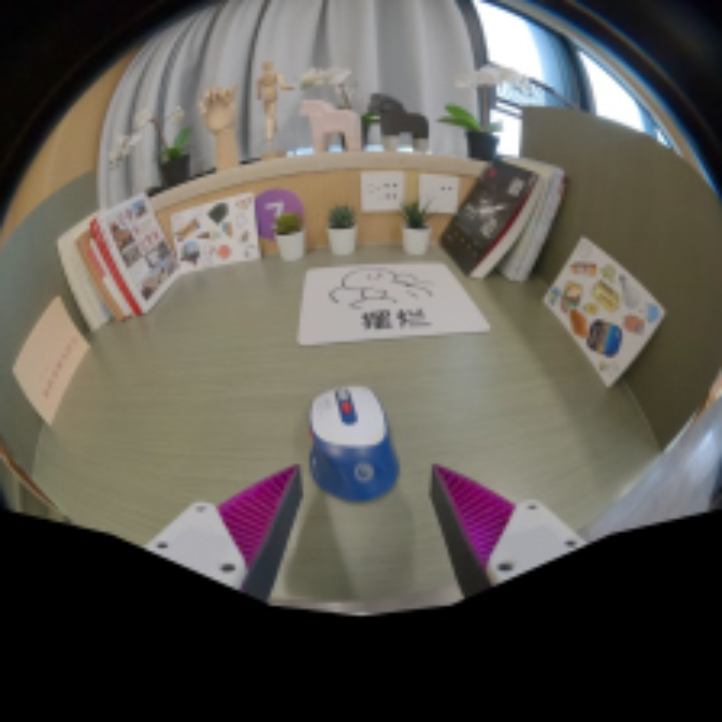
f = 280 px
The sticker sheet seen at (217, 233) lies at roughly 20 inches from the camera.
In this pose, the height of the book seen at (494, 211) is 8 inches.
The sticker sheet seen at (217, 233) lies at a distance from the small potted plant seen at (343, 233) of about 11 inches.
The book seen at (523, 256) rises 9 inches from the table.
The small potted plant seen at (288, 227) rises 4 inches from the table.
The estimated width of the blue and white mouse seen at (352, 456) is 2 inches.
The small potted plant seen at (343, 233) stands 4 inches high.
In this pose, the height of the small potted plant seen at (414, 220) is 4 inches.
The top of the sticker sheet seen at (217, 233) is 5 inches above the table.
